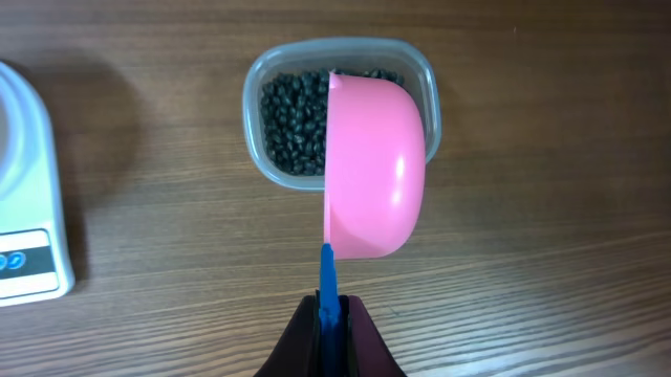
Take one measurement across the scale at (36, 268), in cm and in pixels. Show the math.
Actual span ~ 17.6 cm
Opposite edges: (37, 94), (37, 300)
Span in pixels = 300 - 94 = 206 px
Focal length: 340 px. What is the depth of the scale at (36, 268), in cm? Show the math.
Distance from the camera = focal length * actual span / span in pixels = 340 * 17.6 / 206 = 29.0 cm
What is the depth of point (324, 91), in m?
0.30
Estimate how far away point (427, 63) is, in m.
0.28
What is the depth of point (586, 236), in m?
0.39
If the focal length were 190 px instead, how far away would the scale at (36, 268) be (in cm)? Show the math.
Distance from the camera = focal length * actual span / span in pixels = 190 * 17.6 / 206 = 16.2 cm
